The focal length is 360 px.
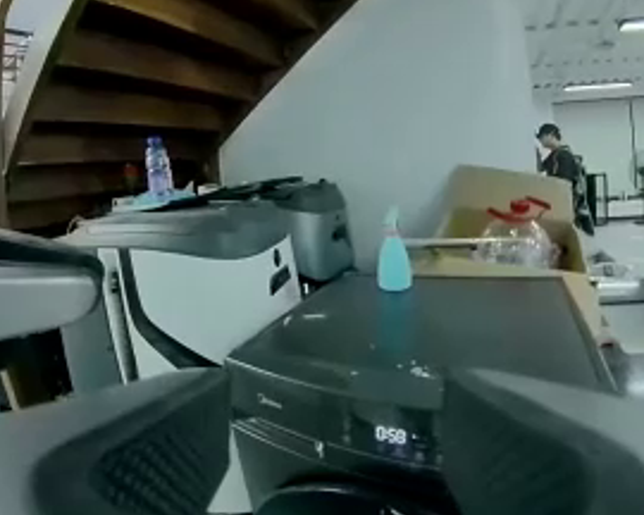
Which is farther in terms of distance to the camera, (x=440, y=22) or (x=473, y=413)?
(x=440, y=22)

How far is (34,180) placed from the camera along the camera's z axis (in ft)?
4.820

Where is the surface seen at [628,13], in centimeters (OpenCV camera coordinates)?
(322.5, -239.6, 247.1)

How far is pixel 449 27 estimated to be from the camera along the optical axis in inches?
59.32

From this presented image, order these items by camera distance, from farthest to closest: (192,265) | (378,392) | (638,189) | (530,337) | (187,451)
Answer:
(638,189) → (192,265) → (530,337) → (378,392) → (187,451)

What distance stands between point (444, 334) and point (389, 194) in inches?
52.95

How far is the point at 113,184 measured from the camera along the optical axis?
188.4cm

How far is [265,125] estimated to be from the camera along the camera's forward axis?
2.008 meters

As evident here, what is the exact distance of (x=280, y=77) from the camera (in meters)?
1.863

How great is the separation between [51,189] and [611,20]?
5184 millimetres

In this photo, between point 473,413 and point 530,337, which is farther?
point 530,337

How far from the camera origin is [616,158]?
4857 millimetres

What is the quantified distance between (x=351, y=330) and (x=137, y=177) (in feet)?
5.257

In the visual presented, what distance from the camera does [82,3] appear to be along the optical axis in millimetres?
806

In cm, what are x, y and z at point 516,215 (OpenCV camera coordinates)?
(61.7, -11.8, 105.2)

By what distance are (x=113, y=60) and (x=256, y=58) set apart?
743 mm

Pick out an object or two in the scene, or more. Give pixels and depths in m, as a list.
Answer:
- lit display (387,432): 0.476 m

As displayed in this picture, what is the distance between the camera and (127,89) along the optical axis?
56.76 inches
